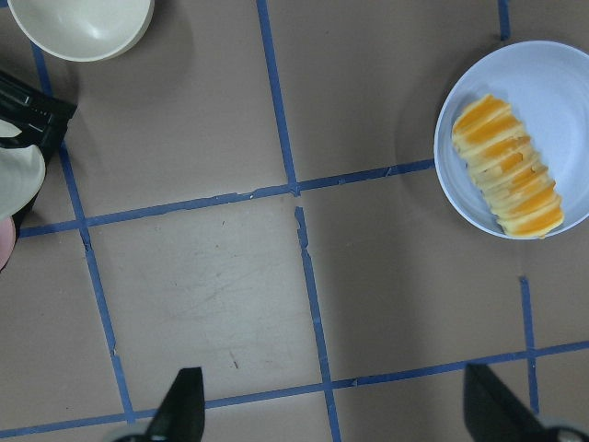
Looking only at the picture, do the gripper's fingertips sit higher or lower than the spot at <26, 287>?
lower
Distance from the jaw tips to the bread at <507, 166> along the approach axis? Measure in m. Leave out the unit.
0.268
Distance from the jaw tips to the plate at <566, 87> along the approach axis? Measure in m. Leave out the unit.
0.308
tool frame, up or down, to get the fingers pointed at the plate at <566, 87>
up
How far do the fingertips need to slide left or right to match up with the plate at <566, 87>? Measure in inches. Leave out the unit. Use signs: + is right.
+10.5
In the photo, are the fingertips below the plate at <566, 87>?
yes
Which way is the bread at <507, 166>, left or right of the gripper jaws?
right
